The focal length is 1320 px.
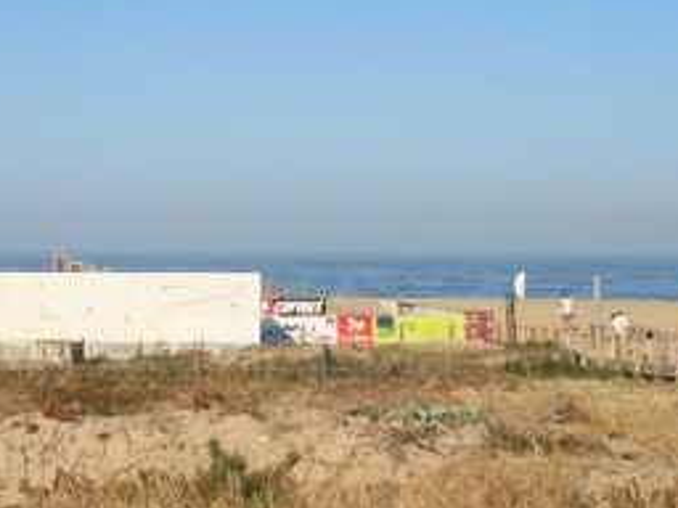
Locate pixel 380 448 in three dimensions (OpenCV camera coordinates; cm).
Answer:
(40, 201, 1374)

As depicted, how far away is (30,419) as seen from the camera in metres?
15.4

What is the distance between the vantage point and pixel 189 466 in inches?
524

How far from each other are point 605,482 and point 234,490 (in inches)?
126

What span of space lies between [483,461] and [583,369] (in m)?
22.3

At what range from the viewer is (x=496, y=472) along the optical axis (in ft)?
36.5

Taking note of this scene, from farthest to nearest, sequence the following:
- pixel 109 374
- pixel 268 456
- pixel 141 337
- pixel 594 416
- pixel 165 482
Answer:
1. pixel 141 337
2. pixel 109 374
3. pixel 594 416
4. pixel 268 456
5. pixel 165 482

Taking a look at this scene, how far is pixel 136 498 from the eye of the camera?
9.66m

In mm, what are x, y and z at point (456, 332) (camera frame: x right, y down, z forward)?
(3876, 2691, 45951)

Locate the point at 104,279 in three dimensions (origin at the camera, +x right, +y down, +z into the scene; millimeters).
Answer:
(-7275, 779, 40295)

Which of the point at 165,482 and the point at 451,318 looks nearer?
the point at 165,482

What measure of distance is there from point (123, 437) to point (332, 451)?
7.82 feet

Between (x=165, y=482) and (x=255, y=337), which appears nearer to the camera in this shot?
(x=165, y=482)

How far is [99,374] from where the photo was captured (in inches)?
1206

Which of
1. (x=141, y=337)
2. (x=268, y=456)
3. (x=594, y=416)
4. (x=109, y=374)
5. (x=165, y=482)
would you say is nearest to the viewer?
(x=165, y=482)

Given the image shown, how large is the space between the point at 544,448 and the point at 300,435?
2598 mm

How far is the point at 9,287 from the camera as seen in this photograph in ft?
129

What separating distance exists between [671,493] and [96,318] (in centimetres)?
3147

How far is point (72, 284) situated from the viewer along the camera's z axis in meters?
40.0

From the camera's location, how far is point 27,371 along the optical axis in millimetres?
31211

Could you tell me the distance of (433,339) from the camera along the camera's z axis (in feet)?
149

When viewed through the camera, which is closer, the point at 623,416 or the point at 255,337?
the point at 623,416

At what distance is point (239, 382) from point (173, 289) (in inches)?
477
